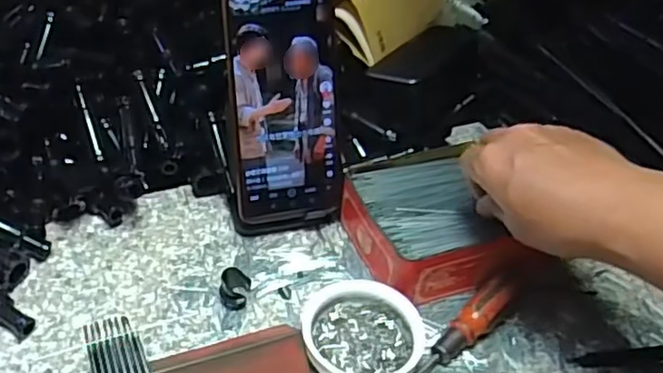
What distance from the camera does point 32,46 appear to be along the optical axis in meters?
0.533

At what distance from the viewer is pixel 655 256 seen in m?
0.323

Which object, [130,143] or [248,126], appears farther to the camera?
[130,143]

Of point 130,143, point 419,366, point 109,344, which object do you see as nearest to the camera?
point 109,344

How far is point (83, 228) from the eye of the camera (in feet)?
1.566

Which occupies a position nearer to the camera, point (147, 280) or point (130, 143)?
point (147, 280)

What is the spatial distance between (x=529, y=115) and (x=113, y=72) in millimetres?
356

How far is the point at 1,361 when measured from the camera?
38.9cm

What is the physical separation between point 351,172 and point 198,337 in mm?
163

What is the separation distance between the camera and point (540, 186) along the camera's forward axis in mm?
371

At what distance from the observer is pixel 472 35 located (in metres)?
0.625

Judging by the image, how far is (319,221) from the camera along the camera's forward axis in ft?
1.669

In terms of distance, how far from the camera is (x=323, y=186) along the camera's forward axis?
1.588ft

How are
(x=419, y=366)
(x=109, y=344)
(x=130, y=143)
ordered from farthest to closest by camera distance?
(x=130, y=143)
(x=419, y=366)
(x=109, y=344)

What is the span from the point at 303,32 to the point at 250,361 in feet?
0.722

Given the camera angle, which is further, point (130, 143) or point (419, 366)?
point (130, 143)

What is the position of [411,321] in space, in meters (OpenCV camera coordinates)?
(0.049, 0.084, 0.418)

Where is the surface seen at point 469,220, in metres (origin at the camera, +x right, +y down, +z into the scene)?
(0.096, 0.023, 0.475)

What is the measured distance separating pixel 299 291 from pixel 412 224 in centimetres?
9.3

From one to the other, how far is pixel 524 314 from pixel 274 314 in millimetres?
169

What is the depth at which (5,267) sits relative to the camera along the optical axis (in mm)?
418

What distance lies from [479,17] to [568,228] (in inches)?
13.76

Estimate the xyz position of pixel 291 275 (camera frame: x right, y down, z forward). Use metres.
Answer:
(-0.029, 0.062, 0.465)
